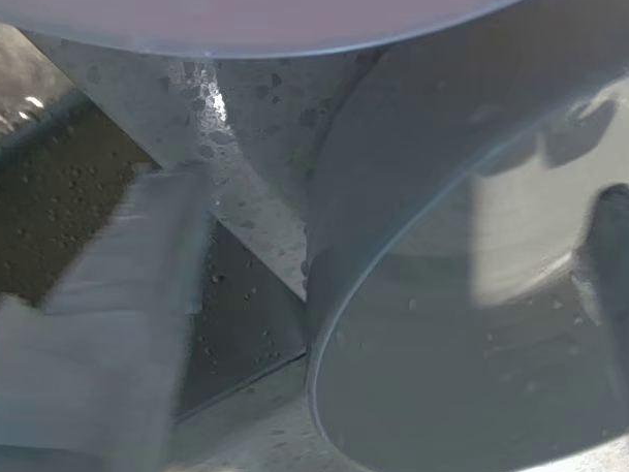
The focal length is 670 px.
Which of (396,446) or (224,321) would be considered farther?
(224,321)

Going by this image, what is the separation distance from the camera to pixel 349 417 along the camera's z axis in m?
0.140

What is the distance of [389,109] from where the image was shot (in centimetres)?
11.4

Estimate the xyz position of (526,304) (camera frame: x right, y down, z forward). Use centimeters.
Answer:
(5.8, 1.9, 17.9)

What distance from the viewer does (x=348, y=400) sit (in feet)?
0.467

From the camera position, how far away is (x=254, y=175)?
13.9 centimetres

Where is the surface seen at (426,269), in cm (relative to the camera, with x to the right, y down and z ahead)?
(2.9, 0.9, 17.3)

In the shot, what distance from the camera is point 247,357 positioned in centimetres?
22.2

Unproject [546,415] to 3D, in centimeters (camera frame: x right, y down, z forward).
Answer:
(6.0, 4.6, 16.8)

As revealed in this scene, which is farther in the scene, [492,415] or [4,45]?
[4,45]

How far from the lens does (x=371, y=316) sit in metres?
0.158

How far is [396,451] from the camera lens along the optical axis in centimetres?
14.7

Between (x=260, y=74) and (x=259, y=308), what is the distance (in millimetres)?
115

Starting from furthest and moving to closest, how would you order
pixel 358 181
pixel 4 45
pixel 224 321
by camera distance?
pixel 4 45
pixel 224 321
pixel 358 181

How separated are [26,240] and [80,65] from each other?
298mm

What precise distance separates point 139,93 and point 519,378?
0.117 metres

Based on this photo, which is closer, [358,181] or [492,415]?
[358,181]

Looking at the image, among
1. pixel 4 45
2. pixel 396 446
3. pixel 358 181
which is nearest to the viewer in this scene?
pixel 358 181

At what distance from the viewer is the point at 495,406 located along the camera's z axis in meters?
0.167

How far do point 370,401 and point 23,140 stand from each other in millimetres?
283

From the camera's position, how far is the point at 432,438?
155 millimetres
